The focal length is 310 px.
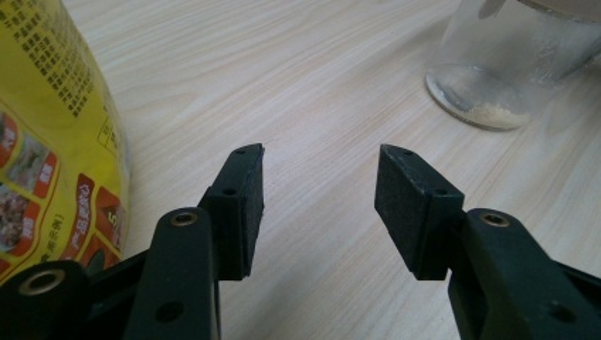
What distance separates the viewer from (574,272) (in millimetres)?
65

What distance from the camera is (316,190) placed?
6.43 inches

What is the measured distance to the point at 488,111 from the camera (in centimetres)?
19.2

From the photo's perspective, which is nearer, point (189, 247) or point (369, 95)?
point (189, 247)

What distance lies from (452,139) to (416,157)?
11.8 centimetres

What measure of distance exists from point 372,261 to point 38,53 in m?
0.142

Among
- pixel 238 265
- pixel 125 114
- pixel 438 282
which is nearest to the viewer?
pixel 238 265

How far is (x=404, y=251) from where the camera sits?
0.090m

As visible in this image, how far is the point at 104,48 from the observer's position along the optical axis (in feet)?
0.684

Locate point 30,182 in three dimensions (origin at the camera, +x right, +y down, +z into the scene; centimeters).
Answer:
(-6.9, 0.3, 7.8)

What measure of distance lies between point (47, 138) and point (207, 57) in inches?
5.76

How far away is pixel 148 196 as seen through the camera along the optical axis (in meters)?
0.150

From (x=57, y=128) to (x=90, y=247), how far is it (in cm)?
3.8

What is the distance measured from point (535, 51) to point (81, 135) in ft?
0.691

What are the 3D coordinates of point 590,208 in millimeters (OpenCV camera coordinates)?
(167, 22, 176)

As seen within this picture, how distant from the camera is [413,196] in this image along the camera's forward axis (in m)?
0.083

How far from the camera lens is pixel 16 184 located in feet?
0.242

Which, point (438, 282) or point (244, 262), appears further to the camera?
point (438, 282)

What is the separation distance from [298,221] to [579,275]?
4.17 inches

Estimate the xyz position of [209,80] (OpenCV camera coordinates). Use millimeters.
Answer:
(-60, -59, 202)

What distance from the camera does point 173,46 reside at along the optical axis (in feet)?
0.716

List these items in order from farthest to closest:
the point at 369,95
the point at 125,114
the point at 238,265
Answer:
the point at 369,95
the point at 125,114
the point at 238,265

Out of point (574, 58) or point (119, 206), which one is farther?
point (574, 58)
